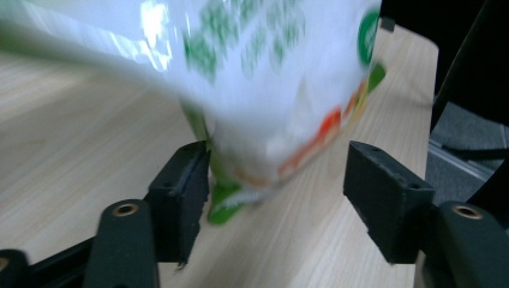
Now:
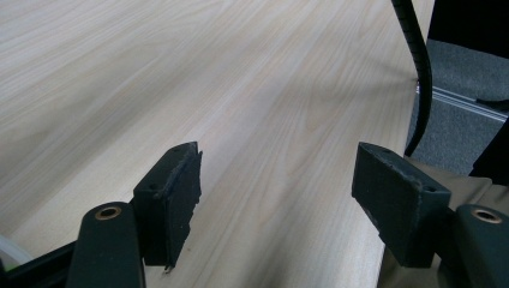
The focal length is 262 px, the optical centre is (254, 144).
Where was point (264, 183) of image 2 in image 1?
[289, 231]
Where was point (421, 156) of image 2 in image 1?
hidden
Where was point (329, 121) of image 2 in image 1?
hidden
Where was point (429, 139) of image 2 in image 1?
hidden
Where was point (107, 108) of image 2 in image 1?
[117, 123]
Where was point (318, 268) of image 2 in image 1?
out of view
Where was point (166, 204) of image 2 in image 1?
on the gripper
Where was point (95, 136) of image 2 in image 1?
[102, 154]
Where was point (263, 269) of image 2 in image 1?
out of view
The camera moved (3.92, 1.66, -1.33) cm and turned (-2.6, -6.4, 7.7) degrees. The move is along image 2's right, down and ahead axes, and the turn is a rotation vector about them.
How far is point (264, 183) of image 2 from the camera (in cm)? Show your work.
Same point in image 1: (289, 231)
Lens distortion: small
Without the rotation = (289, 231) rotated by (2.6, 6.4, -7.7) degrees = (329, 212)
Shift in x = 329 − 264 = 65 px
Pixels from centre = 329 − 254 = 75 px
Depth = (focal length × move right − pixels from centre × move ahead) / shift = (262 × 3.92 − 75 × (-1.33)) / 65 = (1027.04 − (-99.75)) / 65 = 1126.79 / 65 = 17.3 cm
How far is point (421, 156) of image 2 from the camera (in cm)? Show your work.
Same point in image 1: hidden, so can't triangulate
Depth ≈ 95.3 cm
